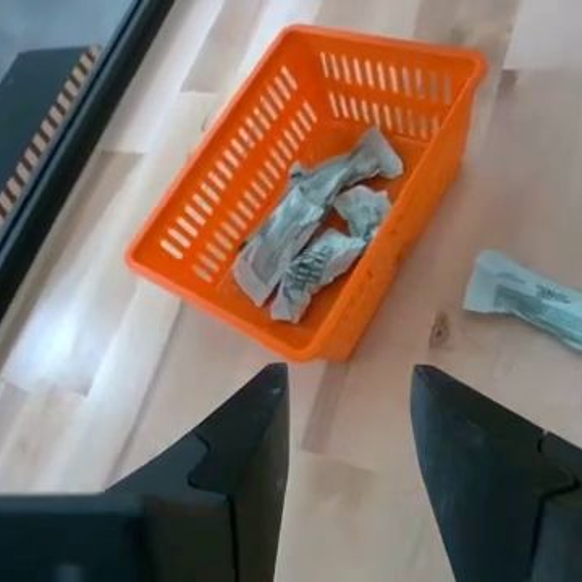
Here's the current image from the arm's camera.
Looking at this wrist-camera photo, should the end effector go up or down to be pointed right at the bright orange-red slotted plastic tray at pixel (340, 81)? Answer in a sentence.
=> Move the hand up.
